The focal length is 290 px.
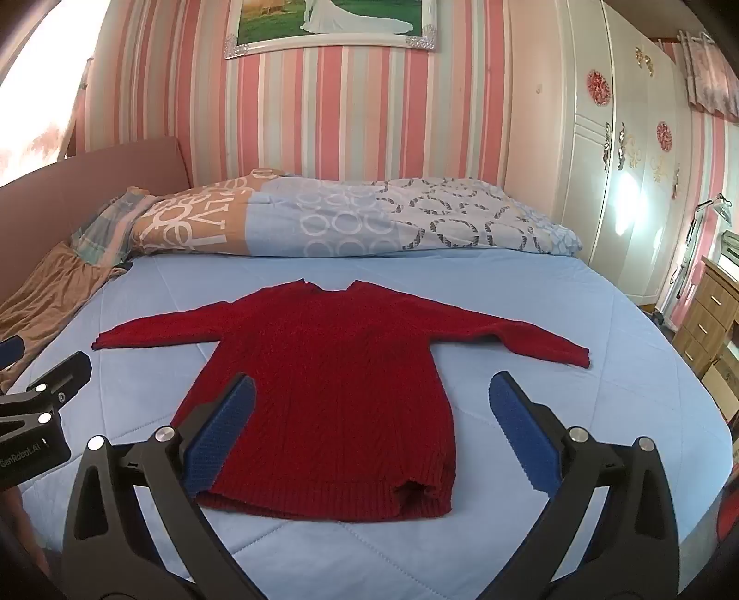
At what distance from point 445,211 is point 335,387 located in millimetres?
771

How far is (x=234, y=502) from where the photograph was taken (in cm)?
24.4

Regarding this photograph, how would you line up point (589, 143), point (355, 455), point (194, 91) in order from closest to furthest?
1. point (355, 455)
2. point (589, 143)
3. point (194, 91)

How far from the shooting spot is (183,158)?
1510 mm

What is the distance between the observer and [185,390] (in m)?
0.391

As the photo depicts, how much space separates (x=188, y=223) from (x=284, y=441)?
2.768ft

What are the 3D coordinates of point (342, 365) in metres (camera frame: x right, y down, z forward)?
(-0.047, 0.121, 0.478)

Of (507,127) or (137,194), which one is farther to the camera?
(507,127)

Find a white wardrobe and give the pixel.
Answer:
[614,184]

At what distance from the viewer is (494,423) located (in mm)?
366

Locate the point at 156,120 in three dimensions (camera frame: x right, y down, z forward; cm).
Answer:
(-141.2, -115.6, 121.3)

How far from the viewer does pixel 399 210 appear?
954mm

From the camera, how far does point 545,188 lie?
48.01 inches

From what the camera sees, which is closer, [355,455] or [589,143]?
[355,455]

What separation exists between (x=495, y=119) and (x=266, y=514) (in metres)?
2.062

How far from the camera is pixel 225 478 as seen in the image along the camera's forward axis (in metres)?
0.268

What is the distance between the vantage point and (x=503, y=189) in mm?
1680

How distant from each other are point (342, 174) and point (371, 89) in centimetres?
58.1
